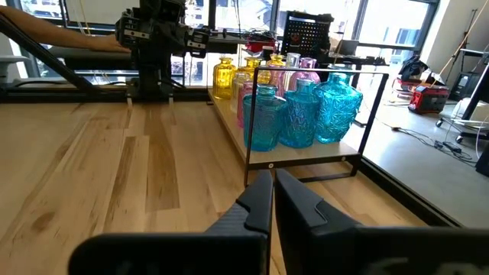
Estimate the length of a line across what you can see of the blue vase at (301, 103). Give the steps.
Physical size: about 11.3 cm
Opposite edges: (296, 147), (304, 78)
Apparent size = sqrt((304 - 296)^2 + (147 - 78)^2) = 69 px
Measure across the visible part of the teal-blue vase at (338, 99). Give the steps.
Physical size: about 11.9 cm
Opposite edges: (337, 73), (340, 140)
Apparent size = sqrt((340 - 337)^2 + (140 - 73)^2) = 67 px
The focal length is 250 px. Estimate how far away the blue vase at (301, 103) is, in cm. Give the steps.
Depth = focal length * physical size / apparent size = 250 * 11.3 / 69 = 40.9 cm
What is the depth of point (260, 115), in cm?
36.9
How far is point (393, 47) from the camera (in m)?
4.439
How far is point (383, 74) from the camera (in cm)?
36.3
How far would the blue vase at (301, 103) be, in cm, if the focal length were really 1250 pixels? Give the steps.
Depth = focal length * physical size / apparent size = 1250 * 11.3 / 69 = 204.7 cm
